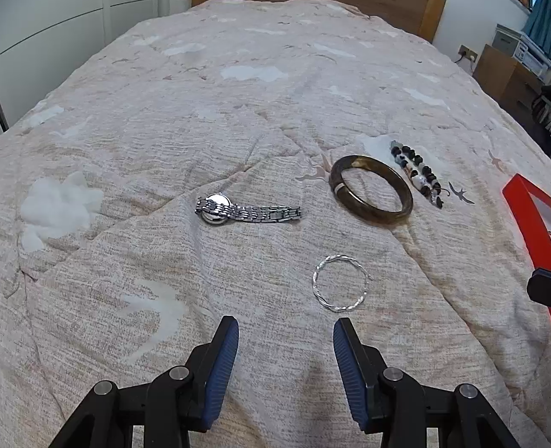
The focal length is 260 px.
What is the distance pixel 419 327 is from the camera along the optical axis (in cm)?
15.0

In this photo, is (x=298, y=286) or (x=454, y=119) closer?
(x=298, y=286)

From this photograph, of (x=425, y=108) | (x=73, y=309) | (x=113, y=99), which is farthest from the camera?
(x=425, y=108)

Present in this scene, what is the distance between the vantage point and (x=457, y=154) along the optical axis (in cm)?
28.7

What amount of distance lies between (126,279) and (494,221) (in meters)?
0.346

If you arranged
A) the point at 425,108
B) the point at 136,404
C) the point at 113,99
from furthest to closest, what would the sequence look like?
the point at 425,108 → the point at 113,99 → the point at 136,404

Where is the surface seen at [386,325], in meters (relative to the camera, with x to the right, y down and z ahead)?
(0.072, 0.064, 0.151)

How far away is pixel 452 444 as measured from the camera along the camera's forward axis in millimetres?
39

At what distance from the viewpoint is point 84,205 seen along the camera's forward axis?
169mm

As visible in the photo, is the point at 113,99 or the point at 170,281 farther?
the point at 113,99

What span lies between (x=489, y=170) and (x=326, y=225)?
31.5cm

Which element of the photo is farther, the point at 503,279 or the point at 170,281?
the point at 503,279

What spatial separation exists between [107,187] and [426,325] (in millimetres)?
262

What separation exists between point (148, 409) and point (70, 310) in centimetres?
12.1

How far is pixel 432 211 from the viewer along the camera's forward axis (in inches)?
8.24

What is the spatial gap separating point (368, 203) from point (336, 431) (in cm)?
16.5

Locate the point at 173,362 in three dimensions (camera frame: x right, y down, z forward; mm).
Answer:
(-58, 75, 123)

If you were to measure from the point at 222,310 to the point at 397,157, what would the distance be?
22.8 cm

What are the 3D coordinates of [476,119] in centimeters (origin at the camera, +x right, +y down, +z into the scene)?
(49.9, -28.7, 48.5)

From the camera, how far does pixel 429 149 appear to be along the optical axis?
27.9 cm

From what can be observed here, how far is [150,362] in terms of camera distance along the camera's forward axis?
12.0cm

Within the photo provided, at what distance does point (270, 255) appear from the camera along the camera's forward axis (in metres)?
0.170

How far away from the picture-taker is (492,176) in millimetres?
283
